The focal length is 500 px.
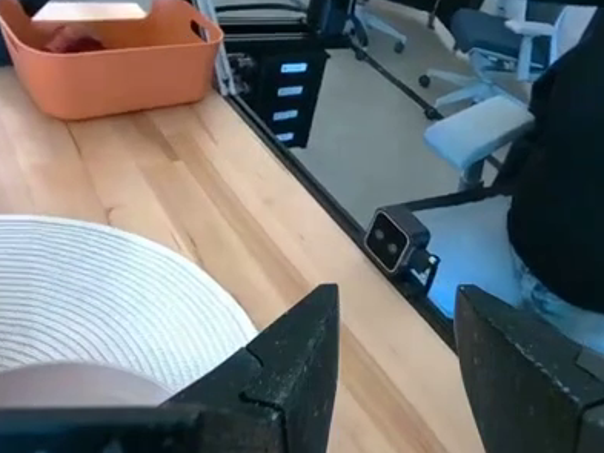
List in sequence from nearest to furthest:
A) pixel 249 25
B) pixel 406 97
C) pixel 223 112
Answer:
pixel 223 112 → pixel 249 25 → pixel 406 97

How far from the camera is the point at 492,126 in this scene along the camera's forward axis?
2.076ft

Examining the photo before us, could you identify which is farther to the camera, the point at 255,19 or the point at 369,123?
the point at 369,123

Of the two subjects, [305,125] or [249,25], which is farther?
[305,125]

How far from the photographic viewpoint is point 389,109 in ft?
8.969

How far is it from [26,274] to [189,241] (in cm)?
11.8

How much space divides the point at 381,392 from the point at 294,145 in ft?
2.002

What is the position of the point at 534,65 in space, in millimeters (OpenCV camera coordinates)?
(1232, -858, 2509)

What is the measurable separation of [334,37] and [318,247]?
1.605ft

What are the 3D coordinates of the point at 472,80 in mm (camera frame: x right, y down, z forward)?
(1116, -954, 3136)

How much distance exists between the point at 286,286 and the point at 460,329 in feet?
1.046

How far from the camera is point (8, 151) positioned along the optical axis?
0.480m

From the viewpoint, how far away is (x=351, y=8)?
0.796 m

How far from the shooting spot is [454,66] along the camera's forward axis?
346.4 centimetres

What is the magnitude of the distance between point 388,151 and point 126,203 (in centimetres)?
205.1

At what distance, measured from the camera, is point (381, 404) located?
1.138 feet

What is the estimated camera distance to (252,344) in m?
0.078

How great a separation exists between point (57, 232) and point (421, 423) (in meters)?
0.313

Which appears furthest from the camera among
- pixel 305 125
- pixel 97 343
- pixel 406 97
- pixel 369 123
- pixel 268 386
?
pixel 406 97

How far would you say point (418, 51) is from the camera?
11.591ft

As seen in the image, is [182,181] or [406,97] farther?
[406,97]

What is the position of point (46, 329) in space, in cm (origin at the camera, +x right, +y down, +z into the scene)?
(-16.7, 6.8, 34.6)

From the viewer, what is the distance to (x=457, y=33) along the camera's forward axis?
103.42 inches
